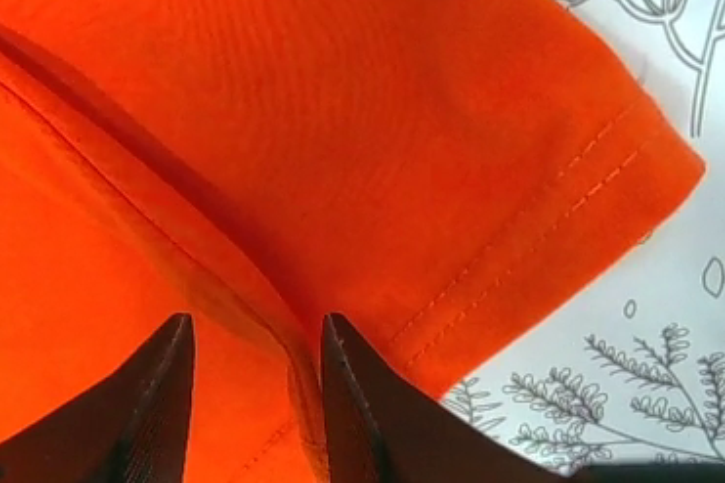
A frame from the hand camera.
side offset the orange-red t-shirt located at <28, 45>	Left by 4.5 centimeters
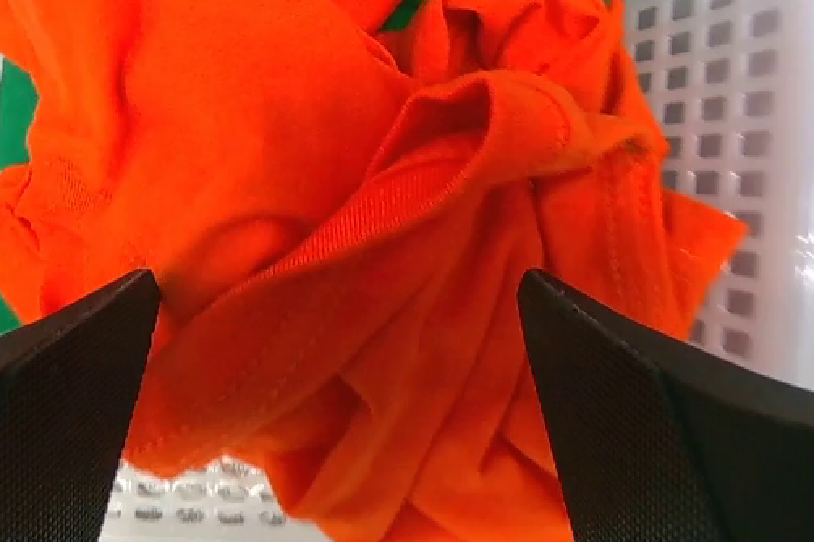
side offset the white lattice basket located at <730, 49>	Right by 10.8 centimeters
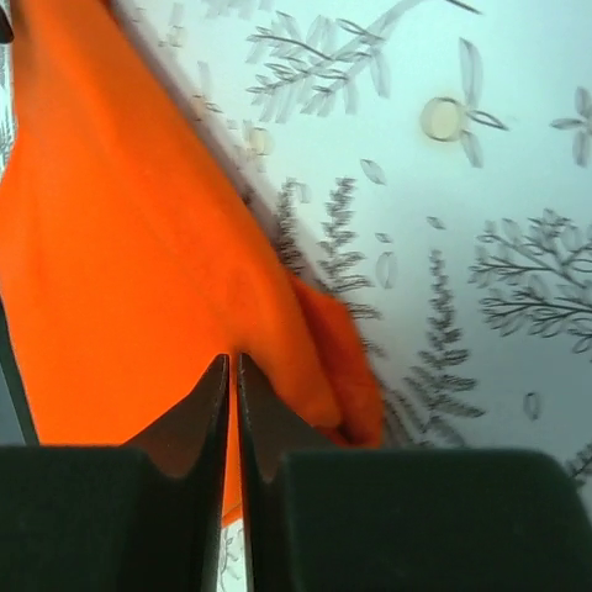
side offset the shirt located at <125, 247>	Left by 4.2 centimeters
